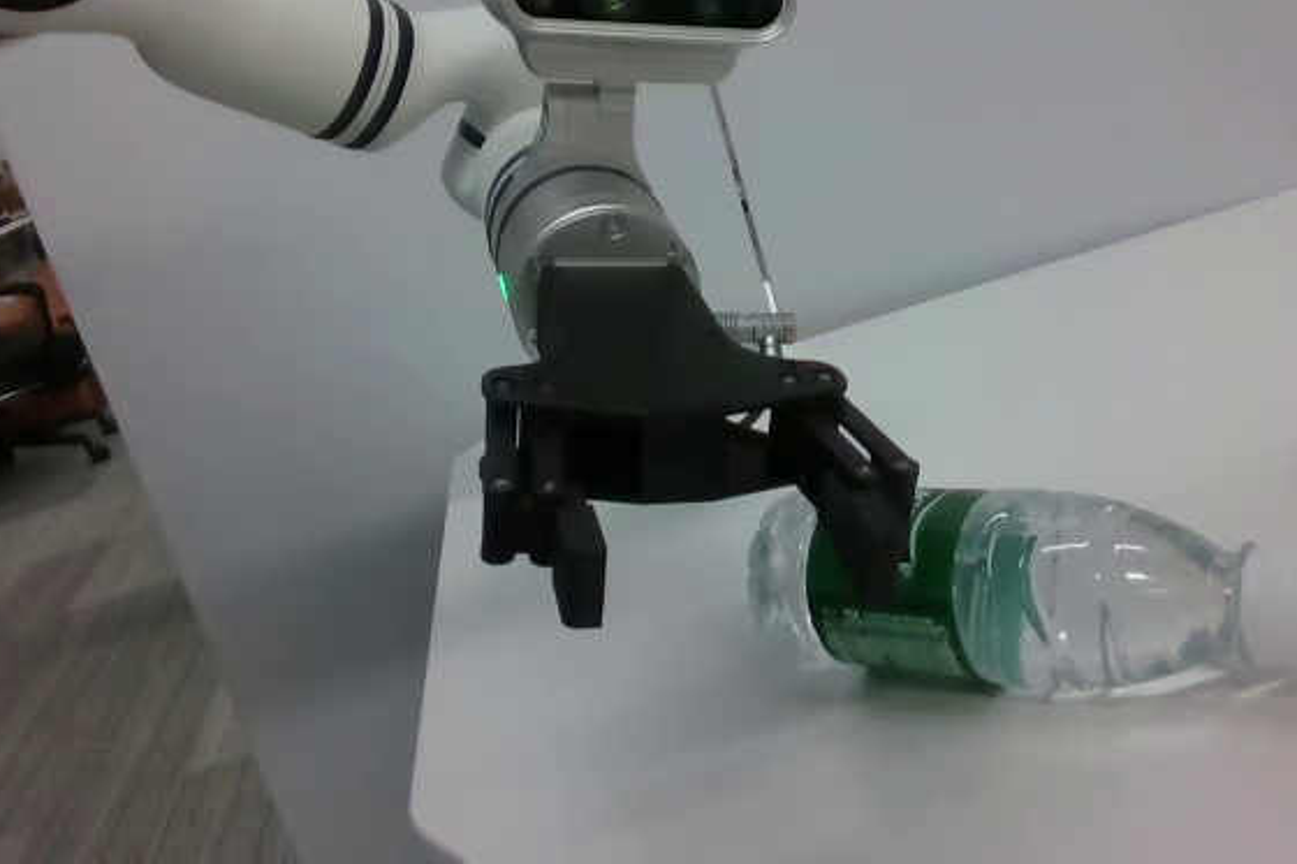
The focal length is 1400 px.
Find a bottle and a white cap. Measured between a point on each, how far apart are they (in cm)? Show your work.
Bottle: pixel (1027, 591), depth ≈ 41.0 cm
White cap: pixel (1284, 603), depth ≈ 37.6 cm
Offset across the image ≈ 6.0 cm
Depth offset = 41.0 - 37.6 = 3.4 cm
Distance = sqrt(offset across the image^2 + depth offset^2) = sqrt(6.0^2 + 3.4^2) = 6.9 cm
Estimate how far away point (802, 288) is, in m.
0.875
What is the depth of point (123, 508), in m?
3.711
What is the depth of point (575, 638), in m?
0.560
